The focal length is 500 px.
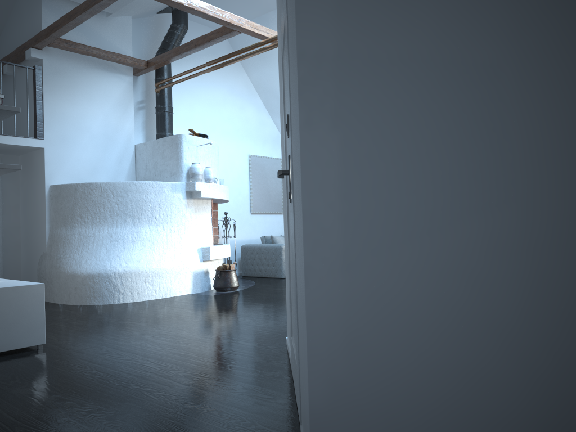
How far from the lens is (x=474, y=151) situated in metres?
1.22

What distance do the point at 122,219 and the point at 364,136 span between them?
19.2 feet

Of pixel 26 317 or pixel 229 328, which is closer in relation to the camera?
pixel 26 317

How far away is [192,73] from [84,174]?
2976 mm

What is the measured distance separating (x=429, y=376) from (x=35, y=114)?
703cm

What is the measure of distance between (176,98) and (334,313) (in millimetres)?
8020

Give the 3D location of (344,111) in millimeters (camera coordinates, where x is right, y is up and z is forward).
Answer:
(167, 310, 1475)

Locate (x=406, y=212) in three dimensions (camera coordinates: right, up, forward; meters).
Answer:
(0.32, 0.01, 1.34)

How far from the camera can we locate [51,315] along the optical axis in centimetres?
550

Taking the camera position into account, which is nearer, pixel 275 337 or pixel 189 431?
pixel 189 431

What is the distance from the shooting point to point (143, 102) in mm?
8347

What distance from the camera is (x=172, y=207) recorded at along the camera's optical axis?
704 cm

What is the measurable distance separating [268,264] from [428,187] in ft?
25.7

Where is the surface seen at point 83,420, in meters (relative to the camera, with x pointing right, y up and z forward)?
(-0.96, -0.96, 2.34)

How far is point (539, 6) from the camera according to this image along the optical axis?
112 cm

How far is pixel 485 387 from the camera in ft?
3.94

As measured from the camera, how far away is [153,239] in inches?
267

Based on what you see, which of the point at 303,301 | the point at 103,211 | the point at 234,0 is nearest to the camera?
the point at 303,301

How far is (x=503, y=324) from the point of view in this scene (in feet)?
3.85

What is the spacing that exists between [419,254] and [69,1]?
766 centimetres

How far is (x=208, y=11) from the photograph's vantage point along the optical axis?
6021mm

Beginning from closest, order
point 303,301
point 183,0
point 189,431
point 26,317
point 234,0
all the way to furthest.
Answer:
point 303,301, point 189,431, point 26,317, point 183,0, point 234,0

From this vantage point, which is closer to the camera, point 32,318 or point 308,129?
point 308,129
